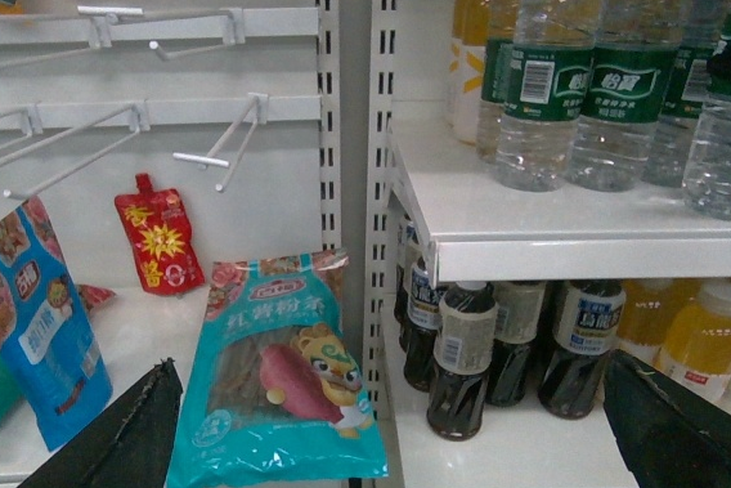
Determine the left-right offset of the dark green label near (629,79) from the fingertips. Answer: 22.2 centimetres to the right
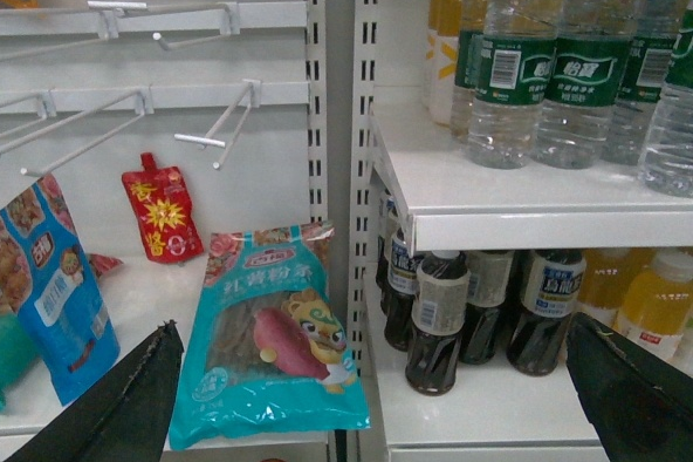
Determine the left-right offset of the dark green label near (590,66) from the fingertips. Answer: 22.2 centimetres to the right
